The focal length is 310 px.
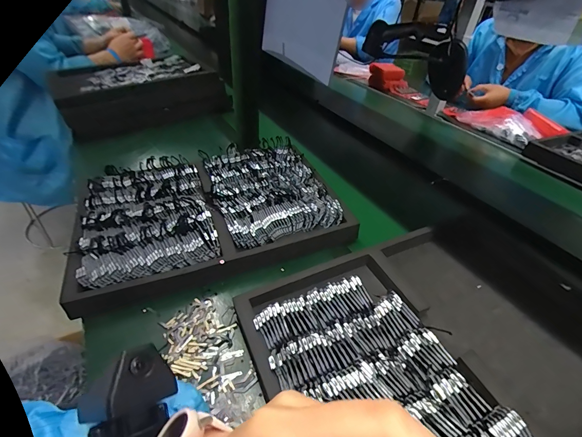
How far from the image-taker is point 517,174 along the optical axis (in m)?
0.853

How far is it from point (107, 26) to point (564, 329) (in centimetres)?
165.9

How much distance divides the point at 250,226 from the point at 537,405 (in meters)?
0.408

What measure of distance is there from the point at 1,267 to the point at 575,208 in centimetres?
198.2

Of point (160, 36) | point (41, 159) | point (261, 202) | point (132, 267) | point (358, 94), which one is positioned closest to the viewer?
point (132, 267)

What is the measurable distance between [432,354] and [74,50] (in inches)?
54.58

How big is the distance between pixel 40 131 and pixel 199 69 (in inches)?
22.85

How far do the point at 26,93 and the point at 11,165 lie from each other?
35.2 cm

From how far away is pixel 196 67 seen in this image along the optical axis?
3.147 feet

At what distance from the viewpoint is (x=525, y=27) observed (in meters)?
0.759

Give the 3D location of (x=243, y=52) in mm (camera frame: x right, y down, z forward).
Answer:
(-99, -348, 642)

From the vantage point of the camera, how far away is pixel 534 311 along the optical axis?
535mm

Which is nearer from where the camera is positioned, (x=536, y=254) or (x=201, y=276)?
(x=201, y=276)

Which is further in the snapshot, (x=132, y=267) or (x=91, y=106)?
(x=91, y=106)

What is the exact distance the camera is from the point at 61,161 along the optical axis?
112.1 centimetres

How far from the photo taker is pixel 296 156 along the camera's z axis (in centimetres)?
65.1

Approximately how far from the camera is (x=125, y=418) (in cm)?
15.1

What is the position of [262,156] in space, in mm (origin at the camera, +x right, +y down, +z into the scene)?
(-60, -134, 656)

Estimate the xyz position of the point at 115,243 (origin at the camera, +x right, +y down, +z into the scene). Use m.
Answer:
(-0.260, 0.037, 0.455)

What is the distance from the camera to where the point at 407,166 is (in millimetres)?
1404

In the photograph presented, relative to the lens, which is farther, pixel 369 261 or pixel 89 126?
pixel 89 126

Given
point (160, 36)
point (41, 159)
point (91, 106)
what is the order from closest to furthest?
point (91, 106) → point (41, 159) → point (160, 36)

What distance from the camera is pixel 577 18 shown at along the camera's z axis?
0.679m
